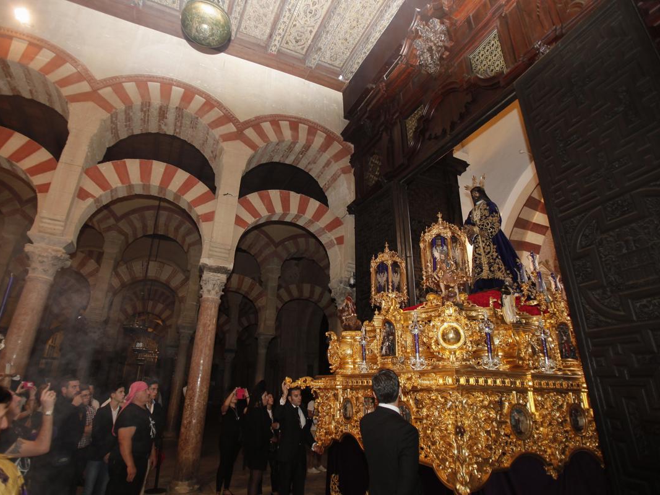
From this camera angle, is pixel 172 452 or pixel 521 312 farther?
pixel 172 452

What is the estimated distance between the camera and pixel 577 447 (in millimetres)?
2358

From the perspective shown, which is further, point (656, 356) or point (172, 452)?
point (172, 452)

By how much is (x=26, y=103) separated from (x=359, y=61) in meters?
5.76

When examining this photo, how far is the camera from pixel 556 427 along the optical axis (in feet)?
7.65

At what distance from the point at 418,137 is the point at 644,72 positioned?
238 cm

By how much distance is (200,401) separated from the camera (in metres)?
4.38

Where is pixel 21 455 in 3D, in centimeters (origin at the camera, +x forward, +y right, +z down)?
(177, -154, 104)

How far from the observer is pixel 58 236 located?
4246mm

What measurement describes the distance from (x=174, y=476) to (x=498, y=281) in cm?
418

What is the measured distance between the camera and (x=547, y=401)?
7.79 feet

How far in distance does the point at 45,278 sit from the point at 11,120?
448 centimetres

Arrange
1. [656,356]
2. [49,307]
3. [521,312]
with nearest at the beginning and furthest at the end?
1. [656,356]
2. [521,312]
3. [49,307]

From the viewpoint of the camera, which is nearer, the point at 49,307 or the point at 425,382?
the point at 425,382

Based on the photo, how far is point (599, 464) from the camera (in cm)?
255

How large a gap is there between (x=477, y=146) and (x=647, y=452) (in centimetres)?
507

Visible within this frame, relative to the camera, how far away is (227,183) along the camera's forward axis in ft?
17.6

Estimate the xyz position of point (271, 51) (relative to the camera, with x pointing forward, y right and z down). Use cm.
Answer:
(622, -101, -335)

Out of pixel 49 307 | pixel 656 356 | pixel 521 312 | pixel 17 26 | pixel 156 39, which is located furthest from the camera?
pixel 49 307

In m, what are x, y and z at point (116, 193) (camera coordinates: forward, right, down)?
(4.95, -2.95, -0.75)

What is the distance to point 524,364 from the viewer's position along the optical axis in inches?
100

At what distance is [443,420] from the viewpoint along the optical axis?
209 centimetres

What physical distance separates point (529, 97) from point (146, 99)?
16.2ft
